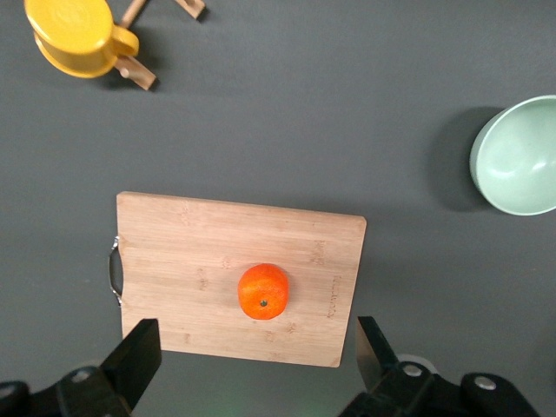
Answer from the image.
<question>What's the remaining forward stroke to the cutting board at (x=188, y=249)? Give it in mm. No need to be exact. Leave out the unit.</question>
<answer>296</answer>
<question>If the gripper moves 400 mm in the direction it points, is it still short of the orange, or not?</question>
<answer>nope</answer>
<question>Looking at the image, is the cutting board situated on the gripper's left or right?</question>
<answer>left</answer>
